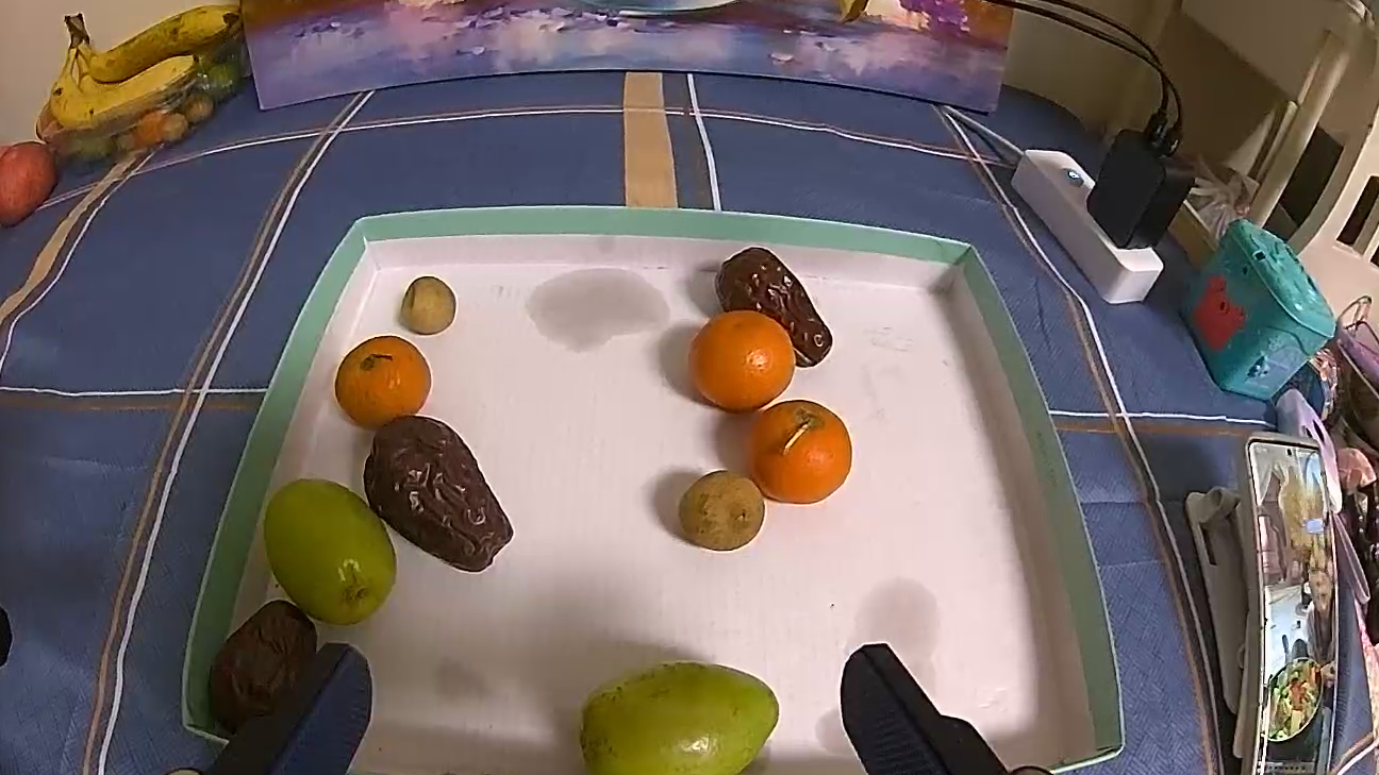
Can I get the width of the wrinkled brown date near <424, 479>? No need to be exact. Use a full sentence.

Edge to edge, the wrinkled brown date near <424, 479> spans 3cm.

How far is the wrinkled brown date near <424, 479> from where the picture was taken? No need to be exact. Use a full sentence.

The range from the camera to the wrinkled brown date near <424, 479> is 20cm.

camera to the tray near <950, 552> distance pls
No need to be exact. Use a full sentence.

The tray near <950, 552> sits 21cm from the camera.

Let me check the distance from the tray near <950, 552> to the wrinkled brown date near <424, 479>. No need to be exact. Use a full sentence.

From the tray near <950, 552> to the wrinkled brown date near <424, 479> it is 18cm.

